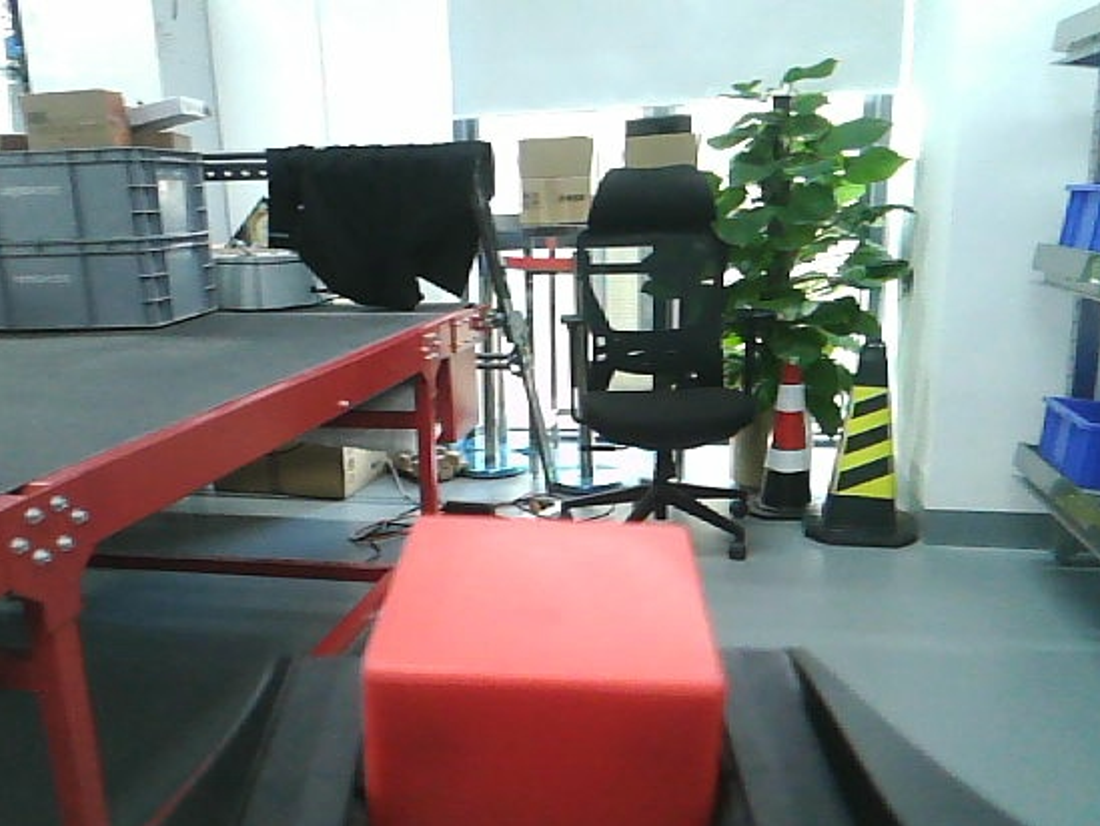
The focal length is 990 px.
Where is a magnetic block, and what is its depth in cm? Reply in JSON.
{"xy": [543, 732], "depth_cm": 8.7}
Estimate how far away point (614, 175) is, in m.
3.290
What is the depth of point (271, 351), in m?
2.144
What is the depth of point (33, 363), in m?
2.036
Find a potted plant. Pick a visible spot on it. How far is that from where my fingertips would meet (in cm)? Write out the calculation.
Where the fingertips would meet: at (530, 694), depth ≈ 12.0 cm
Potted plant: at (810, 181), depth ≈ 333.2 cm
Ahead = object depth − fingertip depth = 333.2 − 12.0 = 321.2 cm
Right of the fingertips ≈ 93.7 cm
Down from the fingertips ≈ -92.2 cm
Distance = √(ahead² + right² + down²) = √(321.2² + 93.7² + (-92.2)²) = 347.1 cm
